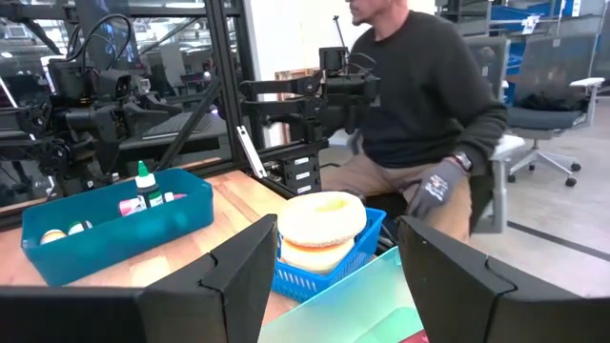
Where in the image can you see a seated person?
(418,105)

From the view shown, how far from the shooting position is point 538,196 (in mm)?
2225

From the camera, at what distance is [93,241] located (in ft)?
1.378

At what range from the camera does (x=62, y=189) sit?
63.7 cm

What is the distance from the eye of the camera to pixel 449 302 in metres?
0.074

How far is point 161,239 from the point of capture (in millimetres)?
486

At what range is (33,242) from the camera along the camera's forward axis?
1.448 ft

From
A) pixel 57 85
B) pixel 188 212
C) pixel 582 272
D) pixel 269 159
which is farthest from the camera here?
pixel 582 272

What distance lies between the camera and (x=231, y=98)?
76.0 centimetres

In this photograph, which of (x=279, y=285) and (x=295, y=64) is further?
(x=295, y=64)

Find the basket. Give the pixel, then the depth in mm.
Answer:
(333, 262), 323 mm

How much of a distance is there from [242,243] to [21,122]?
29.47 inches

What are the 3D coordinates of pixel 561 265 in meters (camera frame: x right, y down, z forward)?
(1.247, 0.444, 1.497)

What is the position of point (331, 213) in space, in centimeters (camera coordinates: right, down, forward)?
(2.4, 4.0, 32.1)

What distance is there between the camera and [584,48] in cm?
246.7

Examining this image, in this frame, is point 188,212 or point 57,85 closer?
point 188,212

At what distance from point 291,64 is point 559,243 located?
2.945 metres

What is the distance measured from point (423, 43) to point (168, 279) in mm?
870

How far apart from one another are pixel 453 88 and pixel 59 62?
845mm
